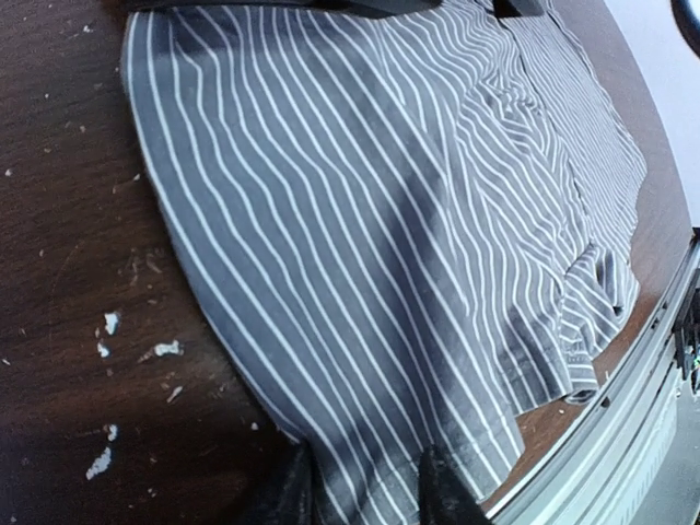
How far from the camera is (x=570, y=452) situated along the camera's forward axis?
0.561 feet

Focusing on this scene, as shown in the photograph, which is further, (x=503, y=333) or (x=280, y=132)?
(x=503, y=333)

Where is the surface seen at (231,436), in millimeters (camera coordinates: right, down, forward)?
(-34, 43, 87)

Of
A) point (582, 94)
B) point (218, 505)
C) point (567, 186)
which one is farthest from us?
point (582, 94)

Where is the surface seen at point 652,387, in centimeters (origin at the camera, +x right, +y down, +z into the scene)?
(24.7, 9.7, 23.4)

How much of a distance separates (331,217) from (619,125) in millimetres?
305

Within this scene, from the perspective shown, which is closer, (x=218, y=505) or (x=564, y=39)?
(x=218, y=505)

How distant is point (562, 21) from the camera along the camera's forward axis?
0.24m

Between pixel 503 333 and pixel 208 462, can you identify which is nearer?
pixel 208 462

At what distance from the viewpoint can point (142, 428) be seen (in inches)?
3.00

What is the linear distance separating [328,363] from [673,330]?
371mm

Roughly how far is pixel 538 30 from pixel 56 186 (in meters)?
0.29

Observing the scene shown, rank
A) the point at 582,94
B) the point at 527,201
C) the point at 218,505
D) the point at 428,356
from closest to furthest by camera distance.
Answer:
the point at 218,505 < the point at 428,356 < the point at 527,201 < the point at 582,94

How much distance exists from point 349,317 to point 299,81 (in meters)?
0.08

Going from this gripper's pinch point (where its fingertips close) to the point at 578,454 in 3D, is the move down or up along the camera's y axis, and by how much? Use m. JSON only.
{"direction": "down", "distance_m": 0.054}

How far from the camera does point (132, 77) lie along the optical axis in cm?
7.8

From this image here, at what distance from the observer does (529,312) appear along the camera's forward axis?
134 millimetres

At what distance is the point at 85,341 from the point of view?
72 mm

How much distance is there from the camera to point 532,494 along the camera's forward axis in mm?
152

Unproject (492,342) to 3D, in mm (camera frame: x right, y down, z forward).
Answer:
(47, 25, 124)

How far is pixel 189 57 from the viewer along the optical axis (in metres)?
0.09

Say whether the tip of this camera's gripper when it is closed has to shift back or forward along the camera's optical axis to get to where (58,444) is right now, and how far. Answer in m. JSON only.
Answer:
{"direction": "back", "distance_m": 0.029}

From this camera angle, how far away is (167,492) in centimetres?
7.6

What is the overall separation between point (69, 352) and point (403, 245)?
0.10 meters

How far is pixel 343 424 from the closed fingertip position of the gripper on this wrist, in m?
0.01

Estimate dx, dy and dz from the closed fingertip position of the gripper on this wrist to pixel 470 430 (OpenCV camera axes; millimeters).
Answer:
(35, -1, 15)
